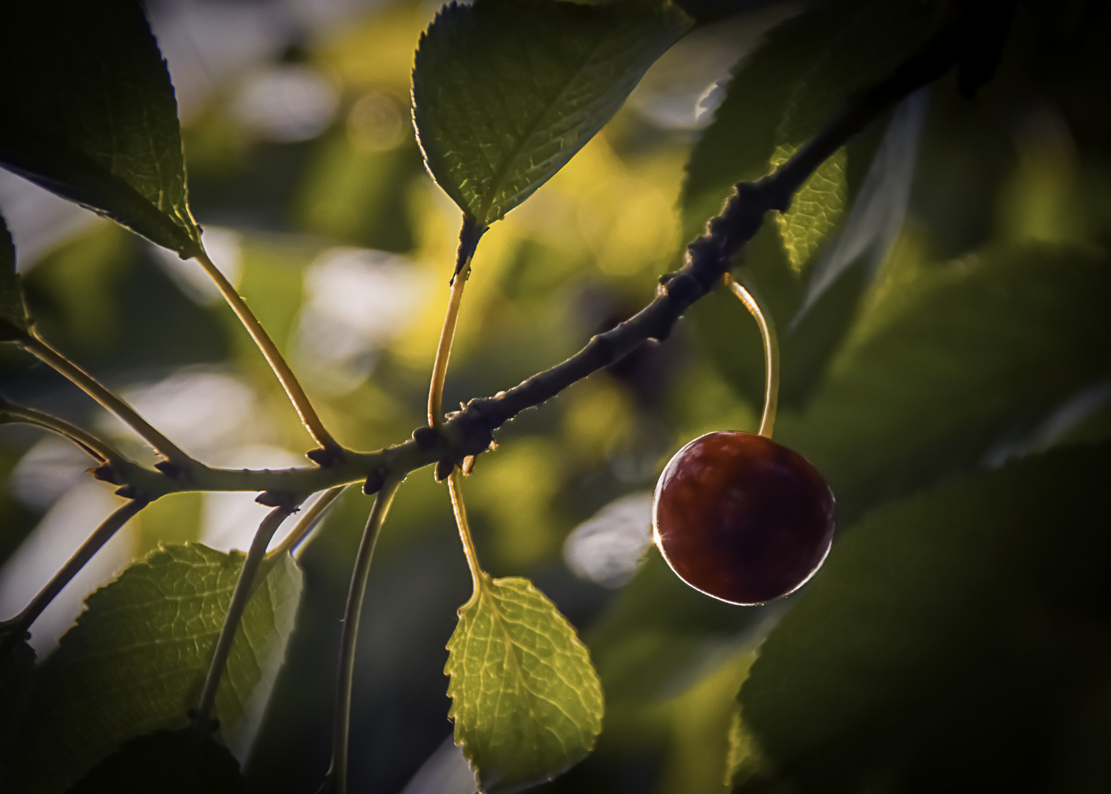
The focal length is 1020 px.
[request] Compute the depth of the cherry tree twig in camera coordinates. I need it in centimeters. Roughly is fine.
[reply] 10 cm
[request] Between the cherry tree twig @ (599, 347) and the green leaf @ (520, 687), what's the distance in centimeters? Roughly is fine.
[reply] 4 cm
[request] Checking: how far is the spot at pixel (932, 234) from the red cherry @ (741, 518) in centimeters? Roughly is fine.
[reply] 8 cm
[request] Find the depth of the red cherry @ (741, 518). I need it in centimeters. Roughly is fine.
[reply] 11 cm
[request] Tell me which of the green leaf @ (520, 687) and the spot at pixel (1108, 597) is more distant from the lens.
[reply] the green leaf @ (520, 687)
